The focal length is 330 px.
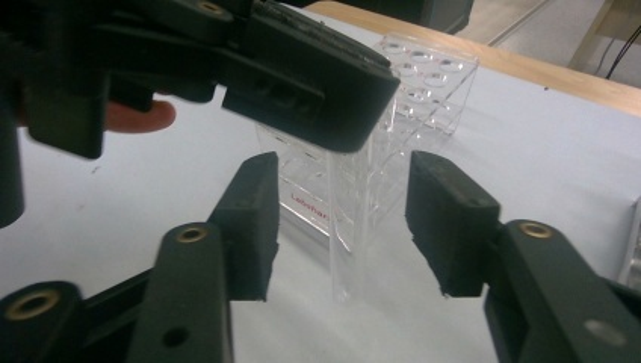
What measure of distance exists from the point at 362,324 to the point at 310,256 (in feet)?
0.177

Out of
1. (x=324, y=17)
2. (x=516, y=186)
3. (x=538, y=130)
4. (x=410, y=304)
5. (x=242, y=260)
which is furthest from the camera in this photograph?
(x=324, y=17)

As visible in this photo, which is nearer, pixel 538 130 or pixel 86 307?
pixel 86 307

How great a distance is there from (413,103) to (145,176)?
8.65 inches

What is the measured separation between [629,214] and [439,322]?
17.0 cm

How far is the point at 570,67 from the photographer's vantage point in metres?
1.338

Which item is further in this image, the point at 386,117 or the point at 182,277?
the point at 386,117

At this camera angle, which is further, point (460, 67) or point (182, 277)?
point (460, 67)

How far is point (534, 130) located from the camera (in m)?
0.298

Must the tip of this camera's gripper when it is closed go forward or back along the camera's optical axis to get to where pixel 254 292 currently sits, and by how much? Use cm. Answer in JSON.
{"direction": "back", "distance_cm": 3.0}

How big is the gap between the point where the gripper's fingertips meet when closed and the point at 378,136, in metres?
0.088

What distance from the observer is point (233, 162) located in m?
0.282

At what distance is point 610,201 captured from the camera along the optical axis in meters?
0.241

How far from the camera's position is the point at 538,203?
0.794 ft

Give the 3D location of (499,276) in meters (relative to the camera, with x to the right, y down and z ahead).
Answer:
(0.040, 0.021, 0.073)

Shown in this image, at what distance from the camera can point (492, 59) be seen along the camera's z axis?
1.404 ft

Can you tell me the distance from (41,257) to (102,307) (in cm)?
21.7

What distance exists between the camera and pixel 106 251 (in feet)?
0.739

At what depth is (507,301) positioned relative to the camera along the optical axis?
70 mm

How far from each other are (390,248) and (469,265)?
14.3cm

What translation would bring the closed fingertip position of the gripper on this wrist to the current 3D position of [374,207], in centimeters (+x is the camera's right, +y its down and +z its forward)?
(2.8, 1.1, 10.9)

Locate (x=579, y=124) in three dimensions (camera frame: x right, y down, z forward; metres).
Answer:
(0.240, -0.052, 0.301)

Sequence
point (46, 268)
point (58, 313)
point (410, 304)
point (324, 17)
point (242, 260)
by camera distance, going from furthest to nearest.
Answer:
1. point (324, 17)
2. point (46, 268)
3. point (410, 304)
4. point (242, 260)
5. point (58, 313)

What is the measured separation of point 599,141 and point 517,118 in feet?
0.219

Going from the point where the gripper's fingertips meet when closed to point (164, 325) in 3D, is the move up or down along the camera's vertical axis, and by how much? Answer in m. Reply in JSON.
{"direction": "down", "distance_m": 0.016}

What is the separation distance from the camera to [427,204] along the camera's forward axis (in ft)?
0.303

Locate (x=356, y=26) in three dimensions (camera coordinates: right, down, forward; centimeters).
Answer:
(5.0, -21.5, 45.6)
